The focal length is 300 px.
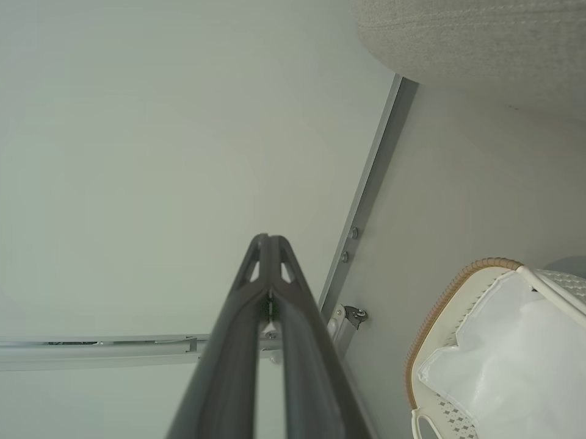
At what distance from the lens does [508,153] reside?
51.4 centimetres

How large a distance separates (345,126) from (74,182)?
621 mm

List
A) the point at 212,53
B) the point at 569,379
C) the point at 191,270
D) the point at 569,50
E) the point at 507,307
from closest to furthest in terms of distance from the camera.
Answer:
the point at 569,50
the point at 569,379
the point at 507,307
the point at 212,53
the point at 191,270

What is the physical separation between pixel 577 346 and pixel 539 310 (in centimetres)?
5.6

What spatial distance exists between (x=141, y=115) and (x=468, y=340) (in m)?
0.694

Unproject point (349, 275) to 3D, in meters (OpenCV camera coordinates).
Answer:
(0.176, 0.178, 0.970)

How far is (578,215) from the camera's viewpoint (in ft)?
1.370

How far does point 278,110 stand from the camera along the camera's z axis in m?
0.647

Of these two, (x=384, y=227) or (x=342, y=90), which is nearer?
(x=342, y=90)

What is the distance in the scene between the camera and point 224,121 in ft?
2.068

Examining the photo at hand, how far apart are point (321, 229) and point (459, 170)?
35.6 centimetres

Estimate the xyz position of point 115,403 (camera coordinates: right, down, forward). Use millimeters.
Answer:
(-446, 469, 703)

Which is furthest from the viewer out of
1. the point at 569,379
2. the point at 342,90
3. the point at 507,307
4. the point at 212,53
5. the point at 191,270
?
the point at 191,270

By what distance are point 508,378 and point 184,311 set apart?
75.9 cm

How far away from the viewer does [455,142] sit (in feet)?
2.020

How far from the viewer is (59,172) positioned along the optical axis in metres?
0.584

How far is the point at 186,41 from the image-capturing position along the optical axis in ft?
1.768

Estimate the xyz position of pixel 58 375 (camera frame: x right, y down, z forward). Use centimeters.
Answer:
(-62.6, 42.2, 72.3)

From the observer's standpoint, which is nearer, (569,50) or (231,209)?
(569,50)

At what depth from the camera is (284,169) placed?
721mm

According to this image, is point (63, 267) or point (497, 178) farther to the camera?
point (63, 267)

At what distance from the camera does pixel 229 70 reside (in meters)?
0.584

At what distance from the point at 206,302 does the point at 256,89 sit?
0.606m
